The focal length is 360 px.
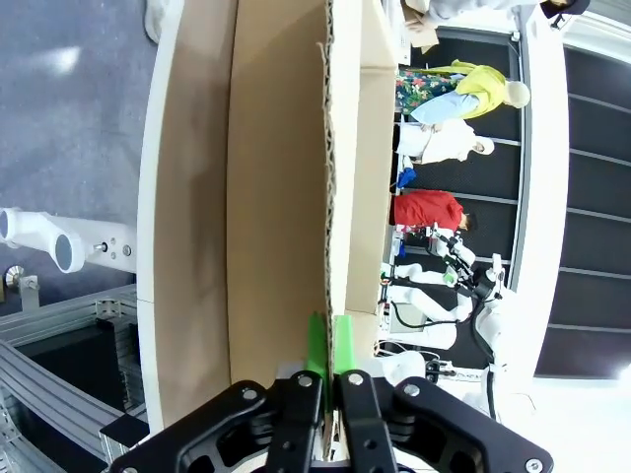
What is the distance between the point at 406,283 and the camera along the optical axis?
3.180 metres

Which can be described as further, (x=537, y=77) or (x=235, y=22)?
(x=537, y=77)

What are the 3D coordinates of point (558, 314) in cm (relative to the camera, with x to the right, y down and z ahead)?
(353.5, 105.7, 428.6)

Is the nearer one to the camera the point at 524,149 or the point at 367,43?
the point at 367,43

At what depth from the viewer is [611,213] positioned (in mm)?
3868

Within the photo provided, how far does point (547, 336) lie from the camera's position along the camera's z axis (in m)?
4.365

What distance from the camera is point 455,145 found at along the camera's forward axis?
10.059 ft

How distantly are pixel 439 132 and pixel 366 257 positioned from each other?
281.1 centimetres

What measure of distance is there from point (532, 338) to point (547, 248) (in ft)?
4.343

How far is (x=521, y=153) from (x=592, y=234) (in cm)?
157.8

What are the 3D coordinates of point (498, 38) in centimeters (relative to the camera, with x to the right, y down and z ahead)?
(272.2, -302.4, 422.1)

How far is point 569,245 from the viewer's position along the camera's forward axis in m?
4.142

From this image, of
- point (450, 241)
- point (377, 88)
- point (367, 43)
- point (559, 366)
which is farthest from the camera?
point (559, 366)

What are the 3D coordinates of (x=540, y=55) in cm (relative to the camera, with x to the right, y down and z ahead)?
(323.7, -267.8, 390.7)

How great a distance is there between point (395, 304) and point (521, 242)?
10.082ft

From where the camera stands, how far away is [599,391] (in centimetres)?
400.7

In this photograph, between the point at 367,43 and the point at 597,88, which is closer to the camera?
the point at 367,43

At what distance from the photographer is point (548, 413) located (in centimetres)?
395.1

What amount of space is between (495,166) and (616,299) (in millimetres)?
2826

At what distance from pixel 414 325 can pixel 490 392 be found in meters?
1.222

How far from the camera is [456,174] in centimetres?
469.2

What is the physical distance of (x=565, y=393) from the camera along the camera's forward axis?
13.731 ft

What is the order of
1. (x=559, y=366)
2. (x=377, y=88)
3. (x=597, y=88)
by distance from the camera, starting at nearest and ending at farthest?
(x=377, y=88), (x=597, y=88), (x=559, y=366)
